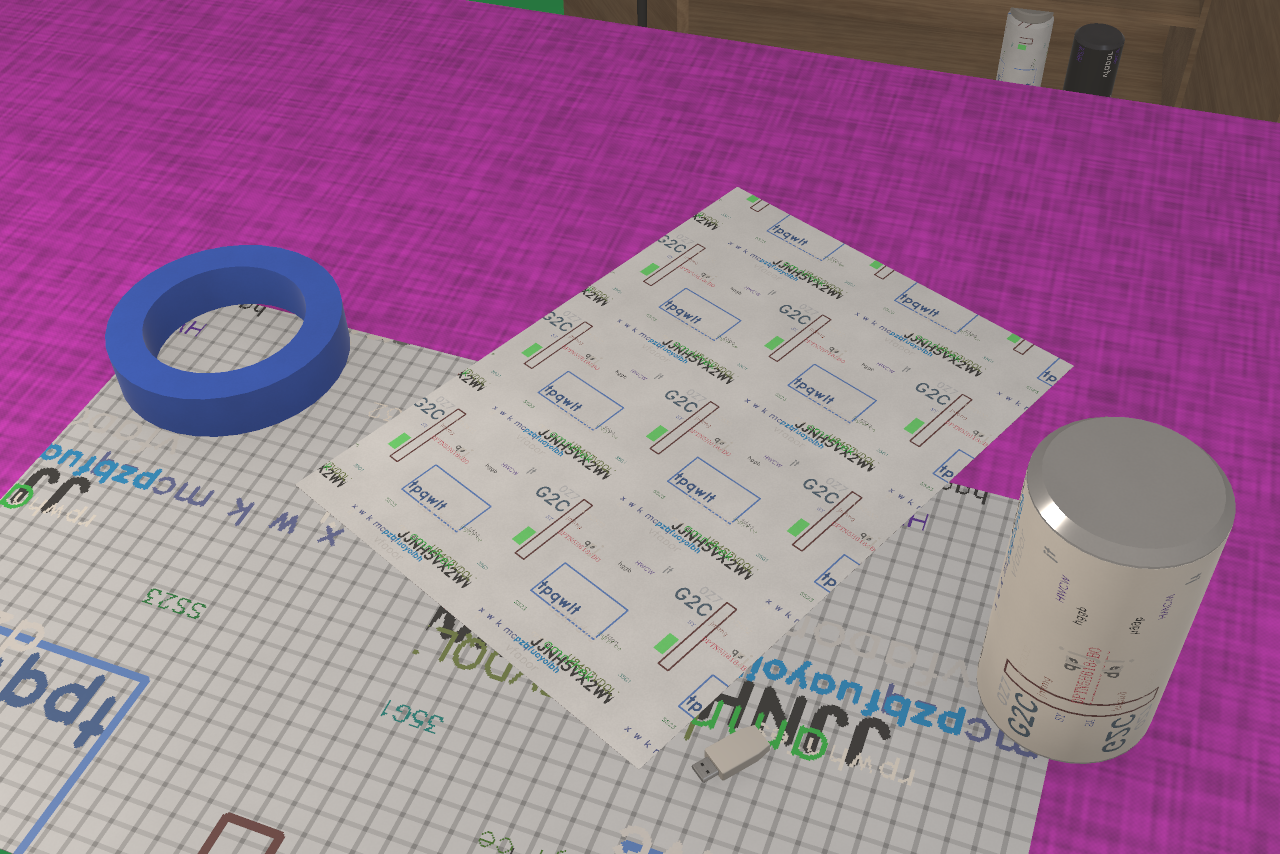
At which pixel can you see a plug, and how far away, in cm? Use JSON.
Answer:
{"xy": [732, 754], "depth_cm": 53.9}

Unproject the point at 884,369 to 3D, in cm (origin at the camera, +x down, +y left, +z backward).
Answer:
(-2.7, -11.5, -69.0)

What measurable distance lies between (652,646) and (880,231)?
291mm

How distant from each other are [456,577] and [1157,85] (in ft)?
5.875

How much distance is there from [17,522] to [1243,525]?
526mm

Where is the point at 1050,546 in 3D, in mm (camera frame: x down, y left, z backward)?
(38, -132, -471)

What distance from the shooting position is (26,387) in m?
0.693

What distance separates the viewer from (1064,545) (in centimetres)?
46.5

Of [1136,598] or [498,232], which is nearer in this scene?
[1136,598]

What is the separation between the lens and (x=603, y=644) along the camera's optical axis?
581 millimetres

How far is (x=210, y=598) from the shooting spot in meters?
0.601

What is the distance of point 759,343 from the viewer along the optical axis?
2.310 ft

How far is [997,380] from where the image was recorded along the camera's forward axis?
68.3 cm

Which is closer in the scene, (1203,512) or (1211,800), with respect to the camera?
(1203,512)

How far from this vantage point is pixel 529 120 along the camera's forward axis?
84.3cm

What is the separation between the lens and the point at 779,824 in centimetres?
52.5

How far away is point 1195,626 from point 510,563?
278mm

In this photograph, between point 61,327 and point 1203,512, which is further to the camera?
point 61,327
